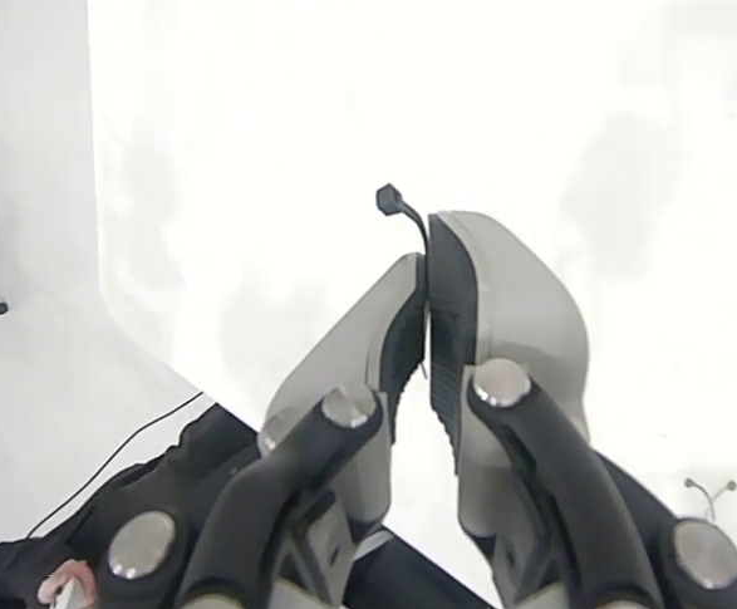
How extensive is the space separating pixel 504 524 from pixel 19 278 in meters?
2.707

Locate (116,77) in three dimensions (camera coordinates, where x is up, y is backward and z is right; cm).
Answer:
(20.3, -49.7, -21.9)

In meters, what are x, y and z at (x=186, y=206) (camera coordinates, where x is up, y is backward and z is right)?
(0.091, -0.509, -0.159)

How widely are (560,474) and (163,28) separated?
480 millimetres

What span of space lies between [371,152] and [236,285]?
0.199 metres

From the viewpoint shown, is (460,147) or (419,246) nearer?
(460,147)

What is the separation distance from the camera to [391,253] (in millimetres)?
398

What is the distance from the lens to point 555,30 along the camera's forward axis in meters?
0.277

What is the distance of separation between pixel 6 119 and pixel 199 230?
1.923 metres

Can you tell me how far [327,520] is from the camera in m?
0.083

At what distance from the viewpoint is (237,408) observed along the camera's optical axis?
583 millimetres

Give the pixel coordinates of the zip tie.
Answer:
(393, 199)

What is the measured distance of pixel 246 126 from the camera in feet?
1.417

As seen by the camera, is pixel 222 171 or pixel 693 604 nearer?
pixel 693 604

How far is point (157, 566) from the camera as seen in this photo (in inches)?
2.90

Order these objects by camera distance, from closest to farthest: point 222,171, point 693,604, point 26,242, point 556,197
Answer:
1. point 693,604
2. point 556,197
3. point 222,171
4. point 26,242

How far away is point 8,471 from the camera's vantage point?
326.0 centimetres

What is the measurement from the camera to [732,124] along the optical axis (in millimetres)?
246
